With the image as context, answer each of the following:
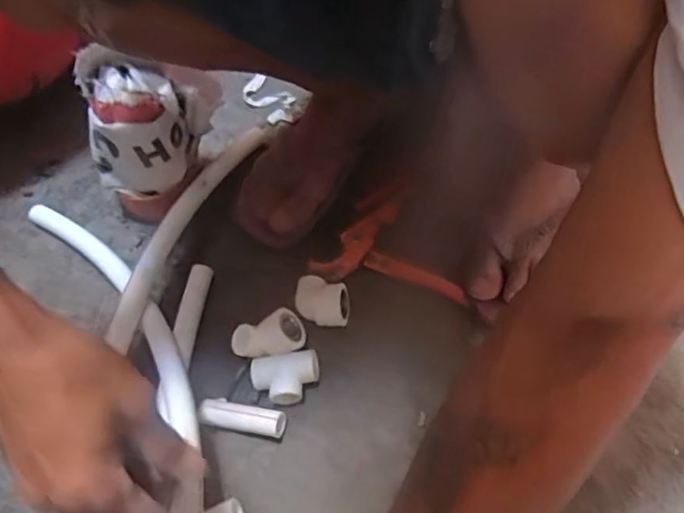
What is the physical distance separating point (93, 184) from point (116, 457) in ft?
1.615

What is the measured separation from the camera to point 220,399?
0.494 meters

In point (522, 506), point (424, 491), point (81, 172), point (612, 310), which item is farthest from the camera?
point (81, 172)

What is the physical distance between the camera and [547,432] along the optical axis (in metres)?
0.242

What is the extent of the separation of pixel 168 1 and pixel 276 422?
0.316 m

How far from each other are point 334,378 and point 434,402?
90mm

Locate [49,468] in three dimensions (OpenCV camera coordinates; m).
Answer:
(-0.131, 0.095, 0.263)

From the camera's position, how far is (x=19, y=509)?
0.478m

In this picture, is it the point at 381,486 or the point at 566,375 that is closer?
the point at 566,375

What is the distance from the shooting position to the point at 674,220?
18.1 cm

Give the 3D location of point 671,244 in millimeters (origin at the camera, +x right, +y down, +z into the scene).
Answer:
(115, -4, 189)

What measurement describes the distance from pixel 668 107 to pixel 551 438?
0.480 feet

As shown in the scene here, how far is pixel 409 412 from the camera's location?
0.476 m

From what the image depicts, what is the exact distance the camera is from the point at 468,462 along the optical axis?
26.2cm

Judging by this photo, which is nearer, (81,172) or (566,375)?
(566,375)

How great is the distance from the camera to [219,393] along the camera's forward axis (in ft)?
1.660

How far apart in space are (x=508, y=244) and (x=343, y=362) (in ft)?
0.615

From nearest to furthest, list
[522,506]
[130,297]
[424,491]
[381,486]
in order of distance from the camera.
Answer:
[522,506] < [424,491] < [381,486] < [130,297]

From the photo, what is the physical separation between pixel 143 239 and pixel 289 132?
213mm

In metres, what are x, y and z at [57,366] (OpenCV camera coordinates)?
(-0.130, 0.051, 0.269)

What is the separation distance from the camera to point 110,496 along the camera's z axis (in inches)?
10.83

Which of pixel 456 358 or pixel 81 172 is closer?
pixel 456 358

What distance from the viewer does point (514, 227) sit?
0.520m
